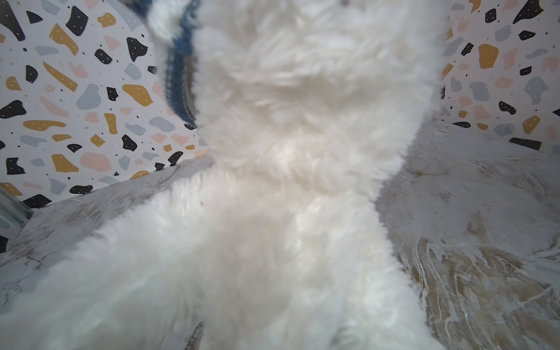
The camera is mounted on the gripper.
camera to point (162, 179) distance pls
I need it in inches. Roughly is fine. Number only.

21

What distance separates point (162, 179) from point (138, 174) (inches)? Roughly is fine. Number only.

5

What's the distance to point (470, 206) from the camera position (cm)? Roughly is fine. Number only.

35

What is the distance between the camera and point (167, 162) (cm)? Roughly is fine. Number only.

60

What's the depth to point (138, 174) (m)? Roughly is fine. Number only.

0.58

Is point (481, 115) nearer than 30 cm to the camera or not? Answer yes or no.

No

